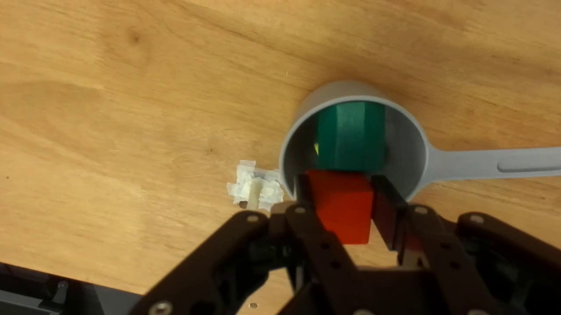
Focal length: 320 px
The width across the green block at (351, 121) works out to 3.6 cm.
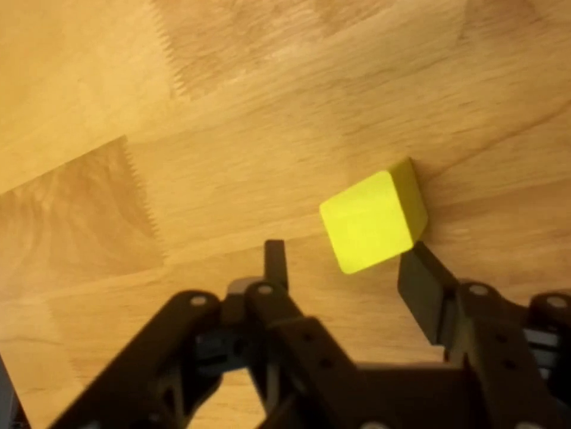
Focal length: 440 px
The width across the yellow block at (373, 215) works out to 3.9 cm.
